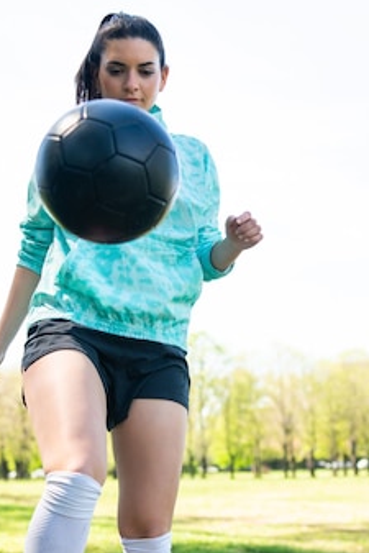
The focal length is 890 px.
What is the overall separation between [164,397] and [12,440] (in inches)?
2230

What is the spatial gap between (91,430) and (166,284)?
63 cm

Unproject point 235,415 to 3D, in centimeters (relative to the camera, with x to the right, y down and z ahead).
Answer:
(337, 924, 5863)

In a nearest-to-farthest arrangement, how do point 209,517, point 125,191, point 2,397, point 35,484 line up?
point 125,191, point 209,517, point 35,484, point 2,397

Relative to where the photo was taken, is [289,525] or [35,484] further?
[35,484]

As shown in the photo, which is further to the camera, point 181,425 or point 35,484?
point 35,484

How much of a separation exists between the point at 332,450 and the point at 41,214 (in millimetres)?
59595

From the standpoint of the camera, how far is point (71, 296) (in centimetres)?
322

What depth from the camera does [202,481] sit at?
5178 cm

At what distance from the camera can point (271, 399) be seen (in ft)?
196

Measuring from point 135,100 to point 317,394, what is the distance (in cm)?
5715

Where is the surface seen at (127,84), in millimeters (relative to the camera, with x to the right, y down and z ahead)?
(-213, -715, 3379)

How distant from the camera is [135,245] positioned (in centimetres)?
330

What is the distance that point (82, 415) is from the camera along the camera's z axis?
2.97m

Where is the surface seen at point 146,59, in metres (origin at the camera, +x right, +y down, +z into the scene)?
(-0.14, -0.81, 3.39)

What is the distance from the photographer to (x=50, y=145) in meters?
3.02

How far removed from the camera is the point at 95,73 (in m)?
3.53

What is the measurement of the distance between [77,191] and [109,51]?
74cm

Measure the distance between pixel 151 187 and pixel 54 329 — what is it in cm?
63

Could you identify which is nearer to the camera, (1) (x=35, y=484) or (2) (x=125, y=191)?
(2) (x=125, y=191)

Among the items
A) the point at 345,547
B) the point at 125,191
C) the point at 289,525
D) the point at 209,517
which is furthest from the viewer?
the point at 209,517

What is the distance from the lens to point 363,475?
210 feet

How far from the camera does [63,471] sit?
293 centimetres
